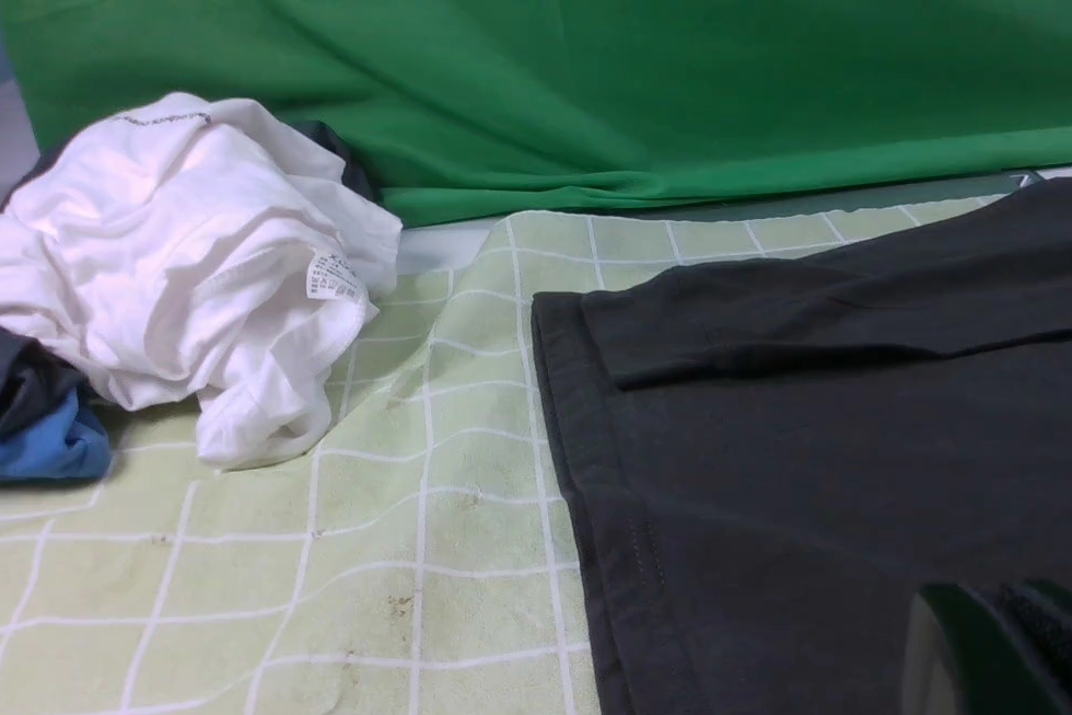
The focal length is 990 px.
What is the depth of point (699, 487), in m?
0.386
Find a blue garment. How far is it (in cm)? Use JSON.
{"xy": [60, 450], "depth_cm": 39.8}
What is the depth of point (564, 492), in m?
0.390
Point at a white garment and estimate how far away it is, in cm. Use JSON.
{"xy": [187, 255], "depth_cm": 43.3}
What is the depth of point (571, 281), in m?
0.529
